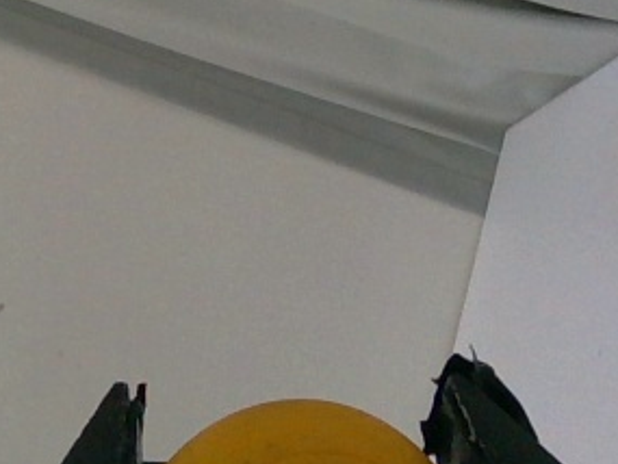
[request] Compare the depth of pixel 335,139 and pixel 560,376. Which is farther? Format: JSON
[reply] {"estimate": "pixel 335,139"}
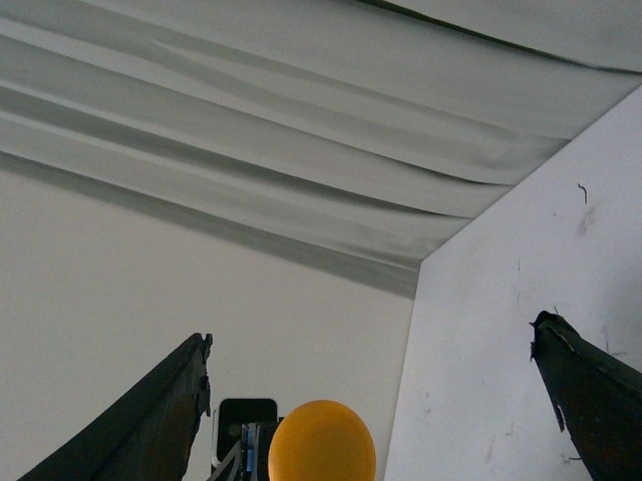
[request] Compare the depth of pixel 266,153 and pixel 572,416. Which is farther? Format: JSON
[reply] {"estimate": "pixel 266,153"}
